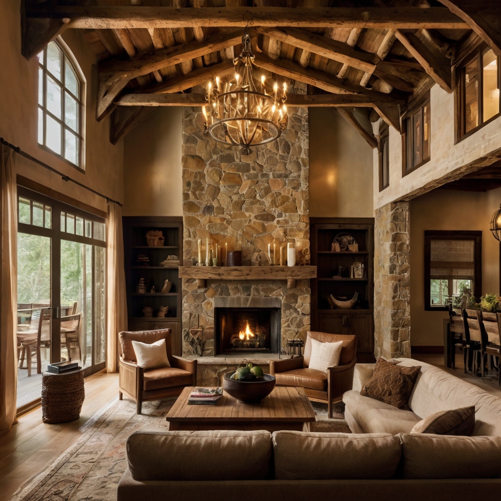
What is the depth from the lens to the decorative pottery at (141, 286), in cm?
790.2
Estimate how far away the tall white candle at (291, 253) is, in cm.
727.3
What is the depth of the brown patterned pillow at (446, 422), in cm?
243.4
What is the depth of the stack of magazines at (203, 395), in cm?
386.5
